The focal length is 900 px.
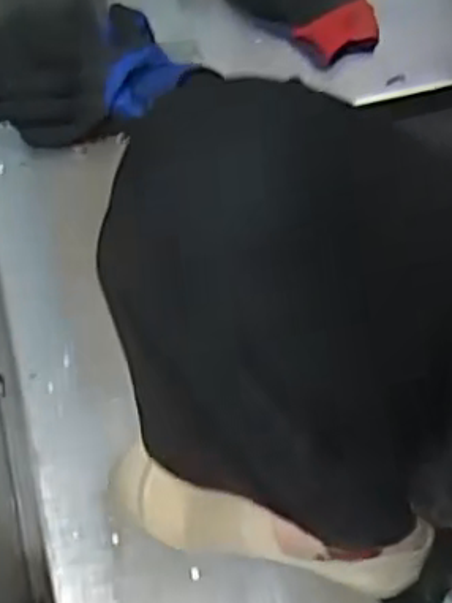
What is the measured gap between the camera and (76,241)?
916 millimetres

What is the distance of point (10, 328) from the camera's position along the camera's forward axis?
83.6 centimetres

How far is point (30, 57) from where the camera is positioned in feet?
2.85

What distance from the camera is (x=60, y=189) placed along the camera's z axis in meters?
0.93

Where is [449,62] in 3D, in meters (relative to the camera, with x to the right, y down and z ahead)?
(0.253, -0.270, 0.990)

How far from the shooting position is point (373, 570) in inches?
27.87

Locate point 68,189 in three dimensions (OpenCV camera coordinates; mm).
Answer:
(-165, -118, 932)

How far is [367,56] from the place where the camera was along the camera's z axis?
38.77 inches

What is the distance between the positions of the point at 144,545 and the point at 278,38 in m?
0.55

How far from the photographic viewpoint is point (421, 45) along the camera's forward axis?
99.5 centimetres

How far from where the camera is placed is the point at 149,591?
2.459 ft

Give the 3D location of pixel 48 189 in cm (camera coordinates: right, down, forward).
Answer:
(-18.4, -11.7, 92.3)

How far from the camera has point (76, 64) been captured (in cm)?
87.9

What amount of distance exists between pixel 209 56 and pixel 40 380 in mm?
402
